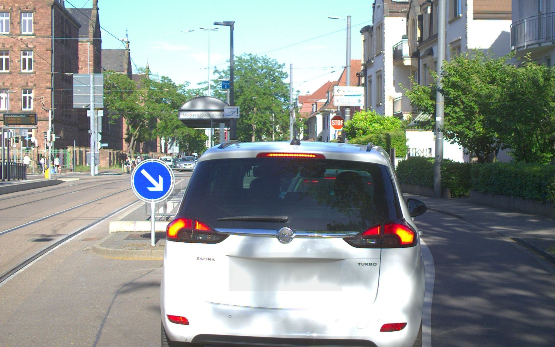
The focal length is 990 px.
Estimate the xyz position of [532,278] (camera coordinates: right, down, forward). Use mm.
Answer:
(3405, 1424, 13116)

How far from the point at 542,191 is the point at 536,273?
11.5 m

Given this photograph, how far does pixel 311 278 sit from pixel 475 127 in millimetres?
29299

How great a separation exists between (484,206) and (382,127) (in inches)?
1121

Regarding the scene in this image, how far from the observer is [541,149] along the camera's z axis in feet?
112

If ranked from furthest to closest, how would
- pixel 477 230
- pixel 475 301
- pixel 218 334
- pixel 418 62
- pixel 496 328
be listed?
1. pixel 418 62
2. pixel 477 230
3. pixel 475 301
4. pixel 496 328
5. pixel 218 334

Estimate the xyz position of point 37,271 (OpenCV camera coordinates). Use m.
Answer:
(-3.16, 1.34, 13.13)

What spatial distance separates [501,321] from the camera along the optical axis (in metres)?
9.64

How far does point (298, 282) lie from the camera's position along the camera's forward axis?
6.37 m

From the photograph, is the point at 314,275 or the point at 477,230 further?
the point at 477,230

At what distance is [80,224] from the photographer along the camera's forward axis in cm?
2188

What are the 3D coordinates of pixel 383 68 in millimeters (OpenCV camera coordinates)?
(7749, -7254, 71244)

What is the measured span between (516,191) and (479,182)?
280 inches

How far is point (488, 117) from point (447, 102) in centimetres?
152

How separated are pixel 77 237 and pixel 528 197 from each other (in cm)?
1296

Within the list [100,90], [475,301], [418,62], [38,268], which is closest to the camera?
[475,301]

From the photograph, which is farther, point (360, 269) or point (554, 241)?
point (554, 241)

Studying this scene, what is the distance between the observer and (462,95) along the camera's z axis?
34538 mm

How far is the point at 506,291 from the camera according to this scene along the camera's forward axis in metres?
11.8

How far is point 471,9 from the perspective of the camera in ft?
166

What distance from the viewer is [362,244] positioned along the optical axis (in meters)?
6.21

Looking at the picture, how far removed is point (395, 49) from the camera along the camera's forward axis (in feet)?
219

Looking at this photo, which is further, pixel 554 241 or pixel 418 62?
pixel 418 62
